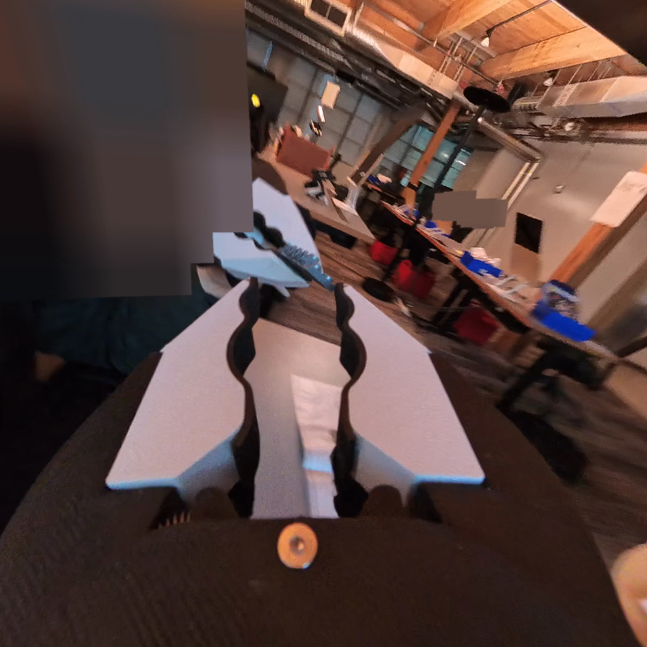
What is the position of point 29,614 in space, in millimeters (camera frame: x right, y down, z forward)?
(-40, 40, 46)

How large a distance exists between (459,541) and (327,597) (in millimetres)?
21

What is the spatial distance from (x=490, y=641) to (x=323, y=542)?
0.075ft

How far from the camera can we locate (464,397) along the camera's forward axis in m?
0.083

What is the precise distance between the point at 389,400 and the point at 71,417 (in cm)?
41.0

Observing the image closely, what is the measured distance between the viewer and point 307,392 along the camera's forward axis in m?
0.611

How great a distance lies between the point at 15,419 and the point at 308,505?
0.336m

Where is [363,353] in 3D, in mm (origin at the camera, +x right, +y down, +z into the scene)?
(11, 8, 95)

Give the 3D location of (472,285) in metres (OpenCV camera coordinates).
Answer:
(1.204, -0.317, 2.805)

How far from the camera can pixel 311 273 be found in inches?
7.07

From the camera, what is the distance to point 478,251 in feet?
9.702

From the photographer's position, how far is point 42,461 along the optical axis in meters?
0.312

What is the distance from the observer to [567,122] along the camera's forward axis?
15.840ft

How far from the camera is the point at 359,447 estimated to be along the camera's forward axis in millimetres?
72

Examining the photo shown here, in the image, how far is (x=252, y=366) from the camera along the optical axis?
59.9cm

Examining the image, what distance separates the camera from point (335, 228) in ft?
5.594
